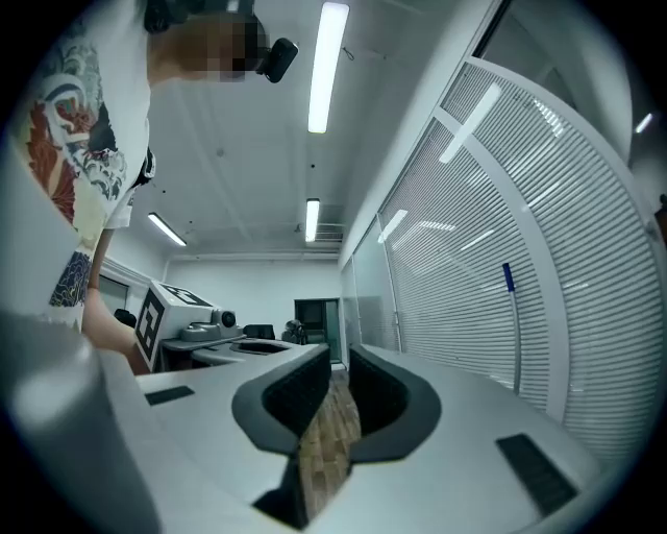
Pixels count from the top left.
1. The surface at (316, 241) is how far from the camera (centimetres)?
400.7 cm
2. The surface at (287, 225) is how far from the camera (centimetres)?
386.0 cm
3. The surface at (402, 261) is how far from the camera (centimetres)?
142.3 cm
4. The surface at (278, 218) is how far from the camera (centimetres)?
365.4 cm
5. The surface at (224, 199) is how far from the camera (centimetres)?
260.7 cm
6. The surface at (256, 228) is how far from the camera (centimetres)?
380.0 cm
